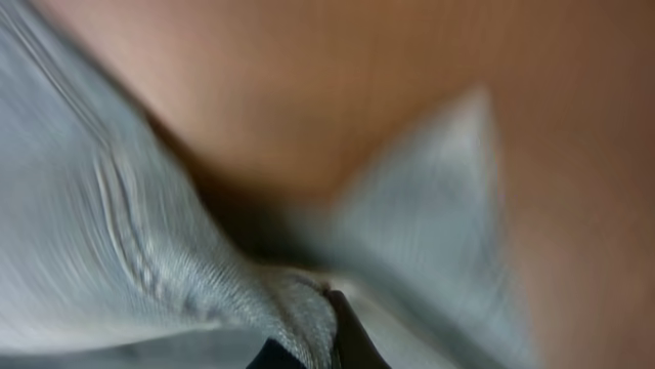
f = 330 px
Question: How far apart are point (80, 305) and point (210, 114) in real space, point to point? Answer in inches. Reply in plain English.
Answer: roughly 5.4 inches

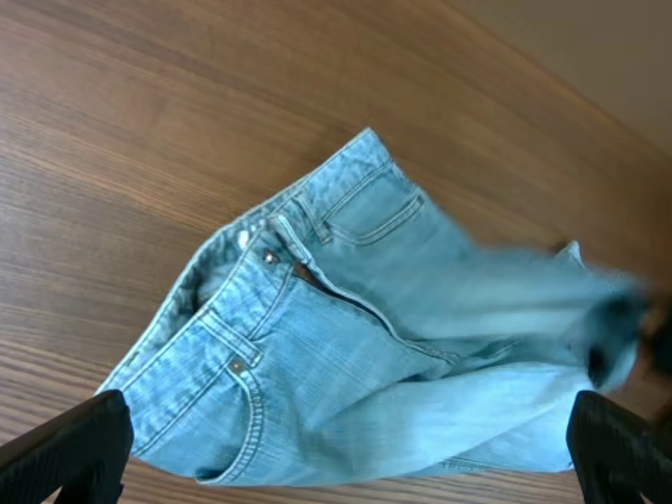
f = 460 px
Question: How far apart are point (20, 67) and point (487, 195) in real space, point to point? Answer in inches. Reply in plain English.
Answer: roughly 18.1 inches

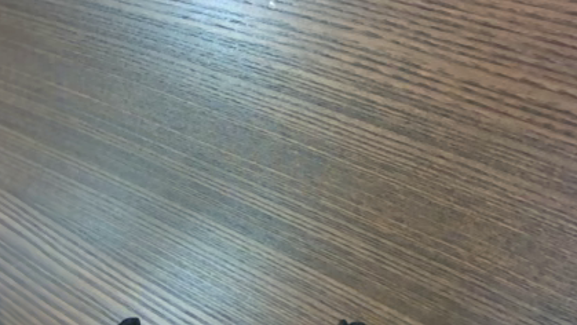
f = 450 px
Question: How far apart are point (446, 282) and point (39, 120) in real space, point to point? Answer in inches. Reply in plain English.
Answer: roughly 8.5 inches

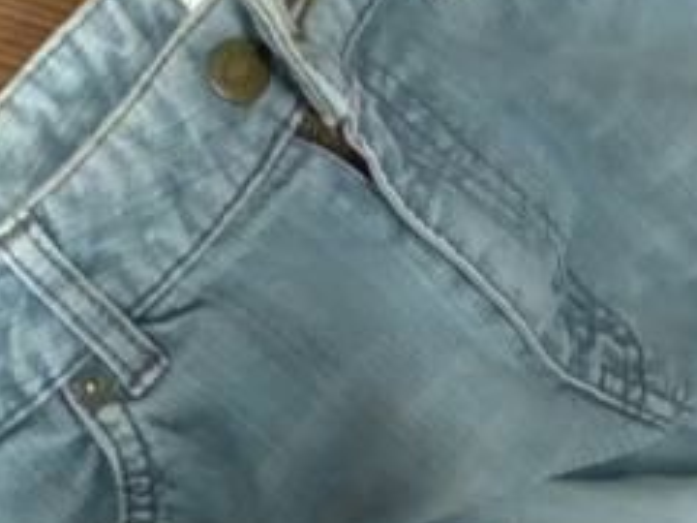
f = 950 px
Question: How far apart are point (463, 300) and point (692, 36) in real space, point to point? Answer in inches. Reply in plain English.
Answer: roughly 5.6 inches

